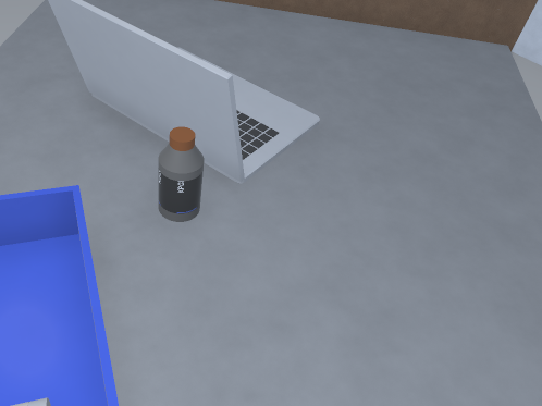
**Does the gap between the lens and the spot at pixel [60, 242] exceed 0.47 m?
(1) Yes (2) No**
(1) Yes

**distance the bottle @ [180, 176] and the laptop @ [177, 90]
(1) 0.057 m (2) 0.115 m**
(2) 0.115 m

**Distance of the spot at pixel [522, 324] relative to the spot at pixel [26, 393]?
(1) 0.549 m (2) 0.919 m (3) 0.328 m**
(1) 0.549 m

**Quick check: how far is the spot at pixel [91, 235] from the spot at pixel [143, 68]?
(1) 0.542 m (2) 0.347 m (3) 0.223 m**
(3) 0.223 m

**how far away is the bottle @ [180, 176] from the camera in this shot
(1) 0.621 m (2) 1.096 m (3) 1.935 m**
(1) 0.621 m

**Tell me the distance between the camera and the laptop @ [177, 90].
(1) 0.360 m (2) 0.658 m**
(2) 0.658 m

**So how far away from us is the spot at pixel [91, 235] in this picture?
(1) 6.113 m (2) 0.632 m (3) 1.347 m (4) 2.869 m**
(2) 0.632 m

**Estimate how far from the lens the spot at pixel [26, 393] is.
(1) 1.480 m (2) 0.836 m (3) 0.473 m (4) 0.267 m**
(3) 0.473 m

